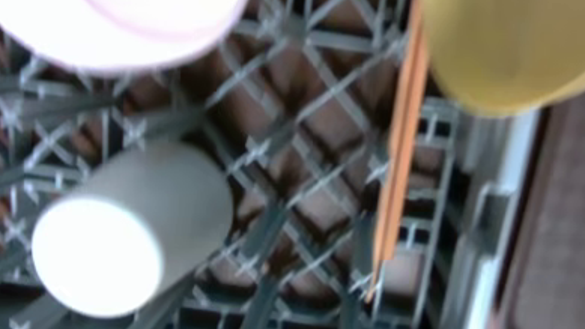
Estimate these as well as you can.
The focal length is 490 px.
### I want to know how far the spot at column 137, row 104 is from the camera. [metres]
0.313 metres

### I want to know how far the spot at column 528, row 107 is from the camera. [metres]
0.146 metres

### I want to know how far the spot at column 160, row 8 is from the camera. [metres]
0.209 metres

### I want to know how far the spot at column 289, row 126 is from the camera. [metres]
0.269 metres

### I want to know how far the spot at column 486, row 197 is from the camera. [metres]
0.217 metres

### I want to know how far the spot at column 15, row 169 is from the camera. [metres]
0.314 metres

